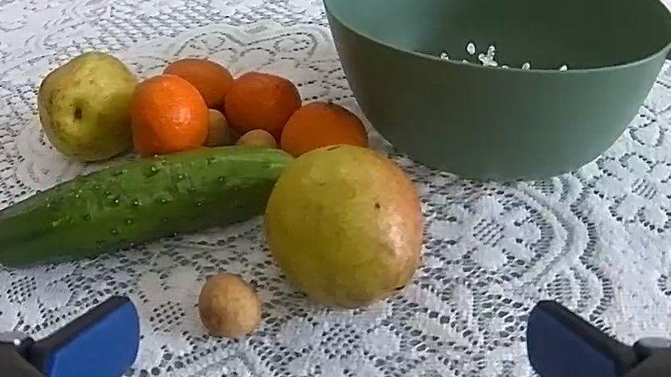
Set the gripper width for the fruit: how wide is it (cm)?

6 centimeters

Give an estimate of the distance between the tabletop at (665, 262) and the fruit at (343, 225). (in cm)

16 centimeters

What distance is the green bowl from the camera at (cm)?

25 centimeters

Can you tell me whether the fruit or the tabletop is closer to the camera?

The fruit

